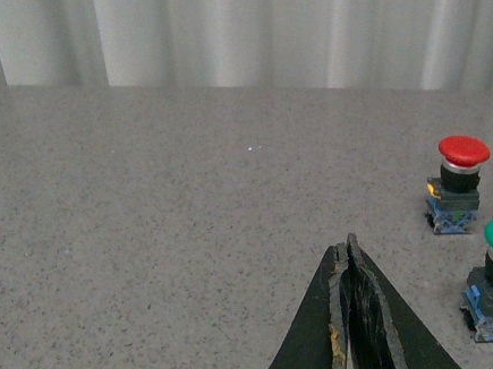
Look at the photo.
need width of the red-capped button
3.8 cm.

